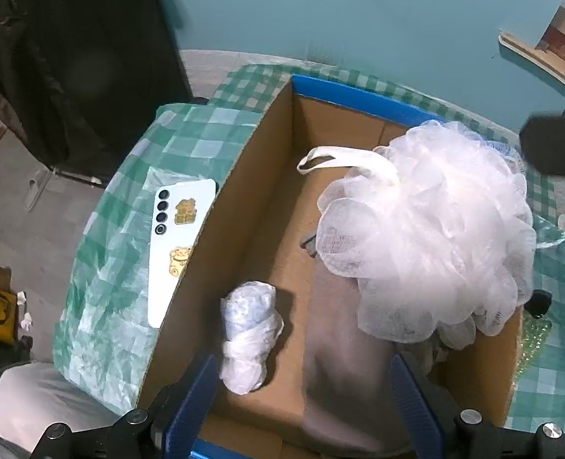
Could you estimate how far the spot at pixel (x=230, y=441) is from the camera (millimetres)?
167

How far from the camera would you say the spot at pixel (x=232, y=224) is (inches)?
9.5

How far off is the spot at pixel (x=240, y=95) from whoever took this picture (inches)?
35.0

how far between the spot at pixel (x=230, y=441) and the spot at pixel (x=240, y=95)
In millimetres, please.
924

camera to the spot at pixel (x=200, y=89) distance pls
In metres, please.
1.146

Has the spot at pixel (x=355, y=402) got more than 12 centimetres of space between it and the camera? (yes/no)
yes

